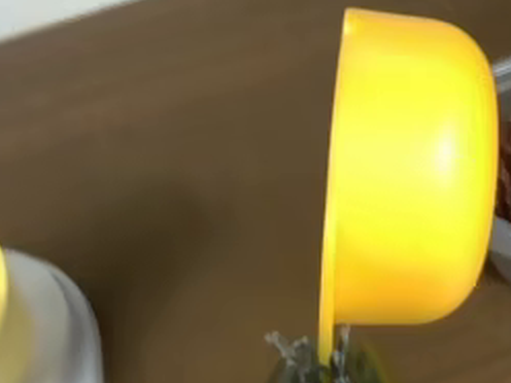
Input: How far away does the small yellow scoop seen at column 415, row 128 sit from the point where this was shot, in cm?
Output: ~9.4 centimeters.
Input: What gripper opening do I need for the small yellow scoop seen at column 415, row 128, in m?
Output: ~0.025 meters.
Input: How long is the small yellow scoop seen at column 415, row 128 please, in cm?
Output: ~4.7 centimeters.
